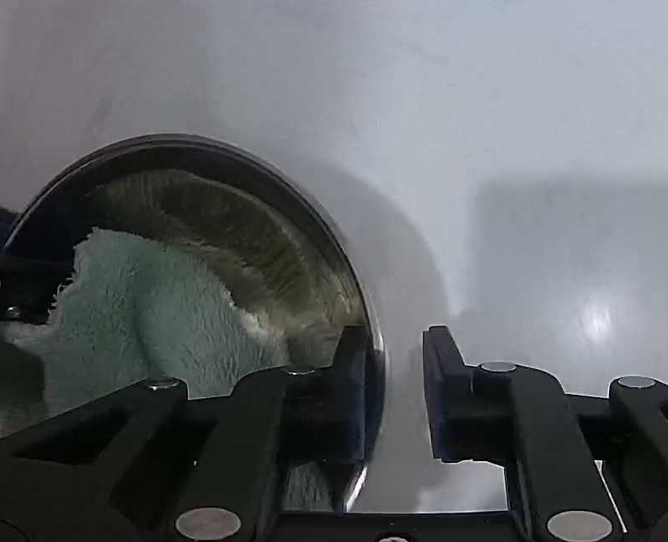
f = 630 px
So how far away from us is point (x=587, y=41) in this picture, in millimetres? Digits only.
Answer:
264
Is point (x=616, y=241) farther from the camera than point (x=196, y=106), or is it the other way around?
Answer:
point (x=196, y=106)
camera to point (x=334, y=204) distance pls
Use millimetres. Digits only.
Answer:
281
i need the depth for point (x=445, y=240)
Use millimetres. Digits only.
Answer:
267
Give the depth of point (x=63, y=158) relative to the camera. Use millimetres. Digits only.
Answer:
321
